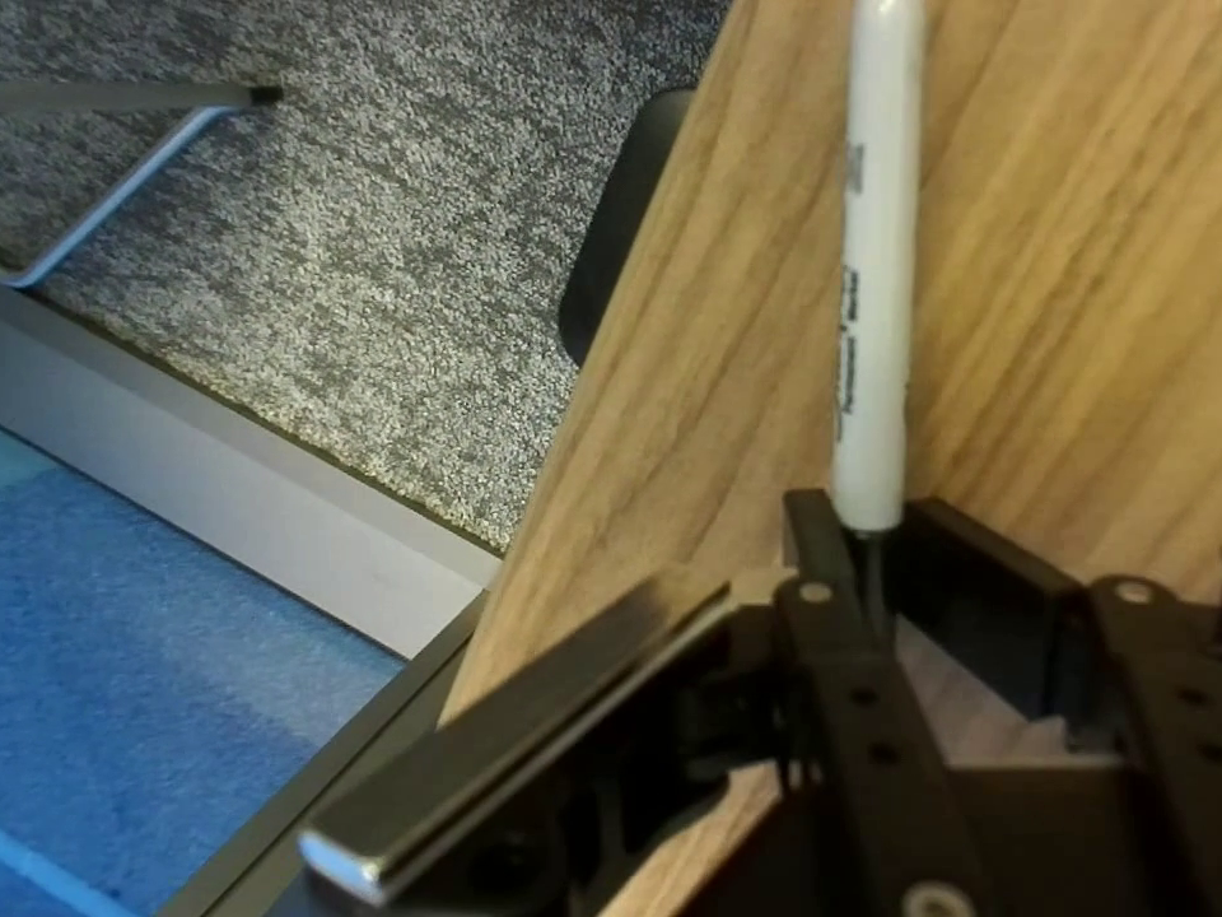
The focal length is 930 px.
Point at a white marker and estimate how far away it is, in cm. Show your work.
Pixel: (862, 422)
Edges: (843, 264), (913, 267)
Size in pixels = sqrt((913 - 843)^2 + (267 - 264)^2) = 70 px
Physical size ≈ 1.1 cm
Distance from the camera = focal length * physical size / size in pixels = 930 * 1.1 / 70 = 14.6 cm
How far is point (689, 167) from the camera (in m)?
0.159
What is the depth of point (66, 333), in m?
1.079
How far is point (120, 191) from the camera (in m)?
0.949
